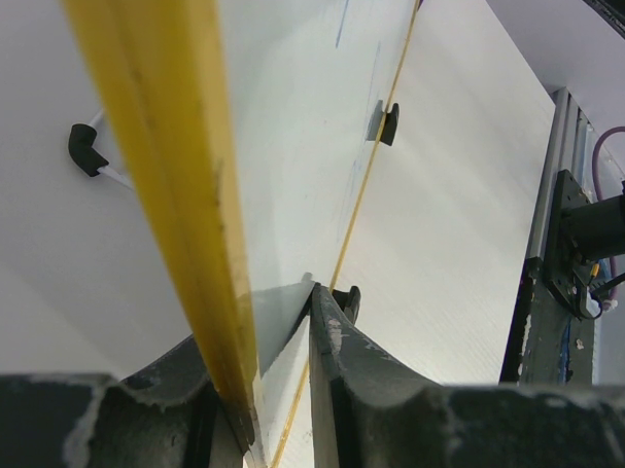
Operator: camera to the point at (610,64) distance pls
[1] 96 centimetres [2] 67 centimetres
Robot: [2]
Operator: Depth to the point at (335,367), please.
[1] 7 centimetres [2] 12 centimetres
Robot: [1]
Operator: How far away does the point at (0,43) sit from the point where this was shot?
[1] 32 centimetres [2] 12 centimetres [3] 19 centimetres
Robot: [3]
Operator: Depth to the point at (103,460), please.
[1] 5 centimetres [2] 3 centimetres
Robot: [2]
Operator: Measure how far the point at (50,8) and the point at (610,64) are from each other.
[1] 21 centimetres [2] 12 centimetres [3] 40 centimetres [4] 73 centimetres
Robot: [4]
